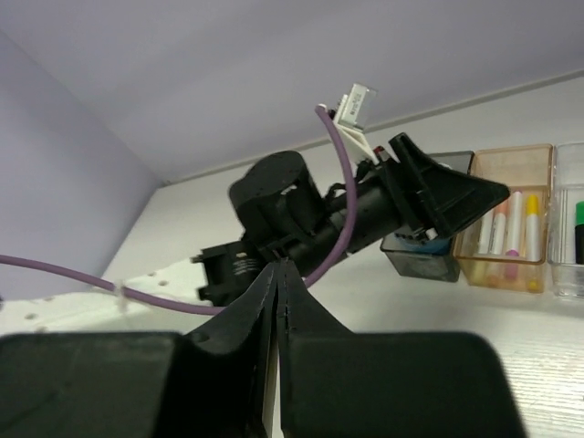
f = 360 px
Input: For my depth test, please say which of the surface at (563, 146) and the surface at (526, 421) is the farther object. Answer in a sentence.
Output: The surface at (563, 146) is farther.
Input: Which one's nearer, the surface at (179, 99) or the surface at (169, 282)? Answer in a sentence.
Output: That's the surface at (169, 282).
Input: Please identify which of the surface at (168, 98) and the surface at (398, 317) is nearest the camera. Tell me briefly.
Output: Going with the surface at (398, 317).
Input: What's the distance to the surface at (265, 422) from the camera position, in centimeters? Answer in a sentence.
Output: I'd estimate 7.3 cm.
